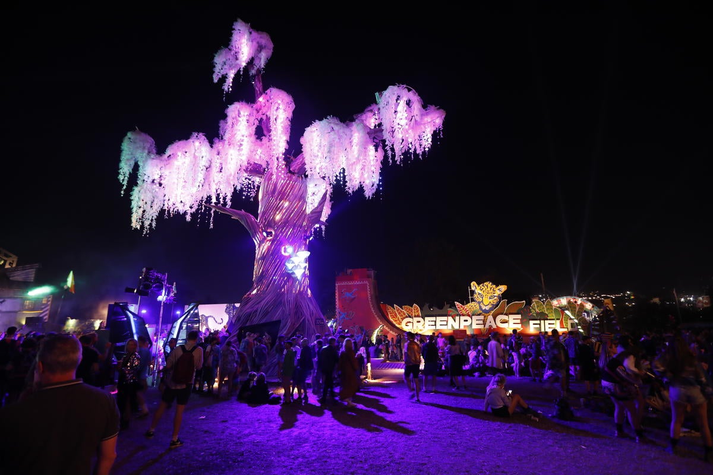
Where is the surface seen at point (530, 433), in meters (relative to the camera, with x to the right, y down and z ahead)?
(2.91, 3.26, 6.24)

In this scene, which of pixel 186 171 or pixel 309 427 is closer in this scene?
pixel 309 427

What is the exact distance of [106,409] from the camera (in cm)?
203

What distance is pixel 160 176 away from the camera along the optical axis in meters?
15.5

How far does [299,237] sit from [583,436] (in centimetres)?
1228

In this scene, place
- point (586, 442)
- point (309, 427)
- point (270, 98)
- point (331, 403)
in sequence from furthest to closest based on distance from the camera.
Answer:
1. point (270, 98)
2. point (331, 403)
3. point (309, 427)
4. point (586, 442)

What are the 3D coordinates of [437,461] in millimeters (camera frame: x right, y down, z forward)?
(1059, 2949, 4926)

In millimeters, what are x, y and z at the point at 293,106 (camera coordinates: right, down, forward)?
(-2566, -5364, 15336)

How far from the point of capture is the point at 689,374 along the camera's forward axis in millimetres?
5098

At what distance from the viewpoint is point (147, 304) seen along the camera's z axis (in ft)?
54.4

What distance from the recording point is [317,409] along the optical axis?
8508 mm

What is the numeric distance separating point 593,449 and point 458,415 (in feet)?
8.63

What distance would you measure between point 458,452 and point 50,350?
16.8ft

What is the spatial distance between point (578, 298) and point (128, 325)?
25.9m

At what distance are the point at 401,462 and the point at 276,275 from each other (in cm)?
1154

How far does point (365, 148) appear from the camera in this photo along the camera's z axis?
48.5 feet

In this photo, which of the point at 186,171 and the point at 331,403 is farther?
the point at 186,171

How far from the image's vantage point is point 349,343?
9.33 m

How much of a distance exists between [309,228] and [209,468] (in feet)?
40.9

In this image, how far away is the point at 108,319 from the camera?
457 inches

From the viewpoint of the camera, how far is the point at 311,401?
955 cm

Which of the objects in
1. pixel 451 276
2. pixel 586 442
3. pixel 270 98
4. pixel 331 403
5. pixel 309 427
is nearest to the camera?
pixel 586 442

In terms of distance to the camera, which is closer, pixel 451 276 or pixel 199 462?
pixel 199 462
